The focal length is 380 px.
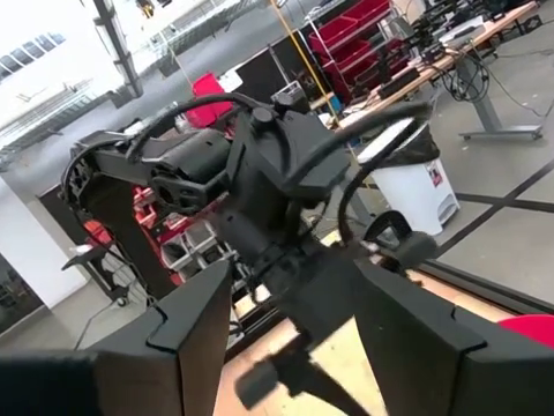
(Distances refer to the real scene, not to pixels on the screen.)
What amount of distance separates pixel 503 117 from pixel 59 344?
4698mm

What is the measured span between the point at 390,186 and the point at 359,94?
3.050ft

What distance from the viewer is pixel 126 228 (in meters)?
0.520

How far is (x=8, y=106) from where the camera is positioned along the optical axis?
3812mm

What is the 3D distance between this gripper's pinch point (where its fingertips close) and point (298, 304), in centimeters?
13.9

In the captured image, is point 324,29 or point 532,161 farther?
point 324,29

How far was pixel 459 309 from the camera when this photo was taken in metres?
0.075

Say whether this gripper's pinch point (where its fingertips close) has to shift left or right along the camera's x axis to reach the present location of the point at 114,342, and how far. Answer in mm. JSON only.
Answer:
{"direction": "left", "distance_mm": 30}

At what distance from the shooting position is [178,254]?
233.3 cm

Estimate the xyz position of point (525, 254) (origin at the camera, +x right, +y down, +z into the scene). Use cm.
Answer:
(110.5, 20.8, 172.6)

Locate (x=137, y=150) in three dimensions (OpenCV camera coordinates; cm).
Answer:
(-13.5, -5.5, 35.2)

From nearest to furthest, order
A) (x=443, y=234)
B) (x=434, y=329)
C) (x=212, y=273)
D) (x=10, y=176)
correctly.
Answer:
(x=434, y=329) < (x=212, y=273) < (x=443, y=234) < (x=10, y=176)

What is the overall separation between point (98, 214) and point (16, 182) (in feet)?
16.772

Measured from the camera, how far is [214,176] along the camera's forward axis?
305 mm

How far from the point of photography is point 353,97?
9.266ft

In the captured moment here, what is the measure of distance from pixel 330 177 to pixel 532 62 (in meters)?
4.460

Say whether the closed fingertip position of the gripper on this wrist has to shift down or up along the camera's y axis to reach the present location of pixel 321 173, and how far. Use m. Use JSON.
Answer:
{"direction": "up", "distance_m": 0.041}

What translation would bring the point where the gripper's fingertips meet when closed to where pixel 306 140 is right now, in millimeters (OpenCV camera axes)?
(16, -64, 143)

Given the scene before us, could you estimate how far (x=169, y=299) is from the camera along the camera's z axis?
7.6cm

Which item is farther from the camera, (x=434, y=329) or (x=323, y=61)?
(x=323, y=61)

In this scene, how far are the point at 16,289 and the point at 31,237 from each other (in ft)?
2.264

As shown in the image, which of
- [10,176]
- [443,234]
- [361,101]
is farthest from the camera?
[10,176]

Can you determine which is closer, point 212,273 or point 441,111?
point 212,273

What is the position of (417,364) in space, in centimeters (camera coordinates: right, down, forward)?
(2.6, 3.0, 7.2)

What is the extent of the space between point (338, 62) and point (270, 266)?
4.865 meters

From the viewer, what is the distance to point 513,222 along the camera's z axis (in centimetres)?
196.9

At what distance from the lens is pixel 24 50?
3409mm
